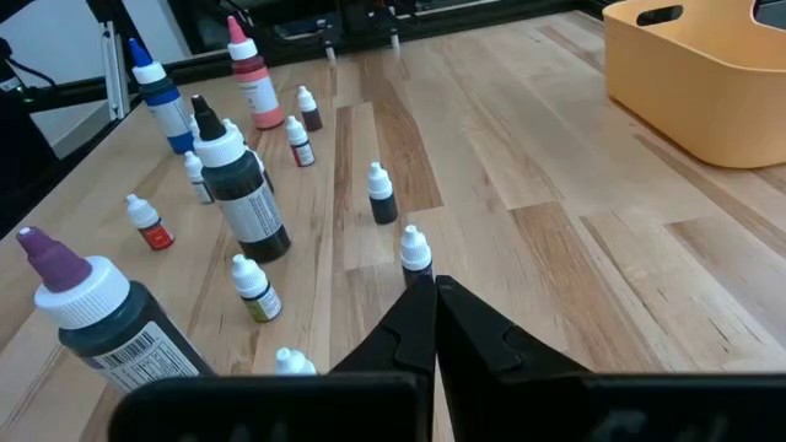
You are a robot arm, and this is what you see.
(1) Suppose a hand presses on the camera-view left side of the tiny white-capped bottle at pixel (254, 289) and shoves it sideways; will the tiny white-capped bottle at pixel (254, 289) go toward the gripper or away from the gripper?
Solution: toward the gripper
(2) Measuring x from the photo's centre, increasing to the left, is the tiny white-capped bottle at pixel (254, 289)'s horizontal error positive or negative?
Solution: positive
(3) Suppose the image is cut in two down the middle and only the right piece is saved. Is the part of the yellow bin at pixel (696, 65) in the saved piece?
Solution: yes
